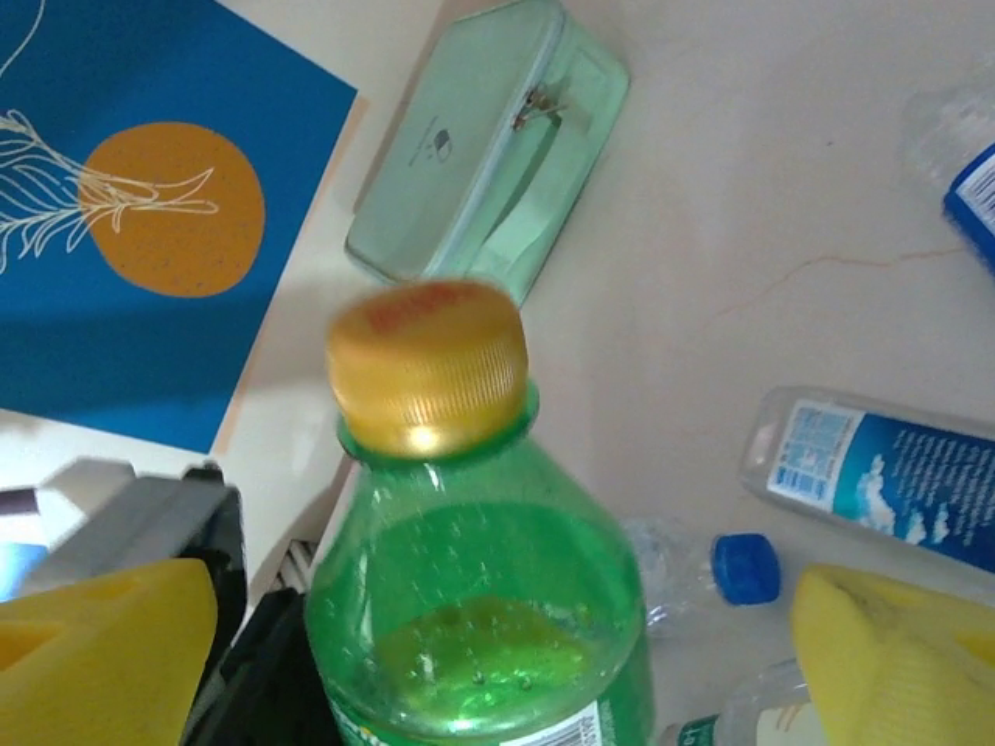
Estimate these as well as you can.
Where does the blue cap at x=743, y=558 sit, left or right, with respect to the gripper? Tell me briefly.
Right!
what depth is the blue cap at x=743, y=558 at
I need it in centimetres. Tell me briefly.
26.3 cm from the camera.
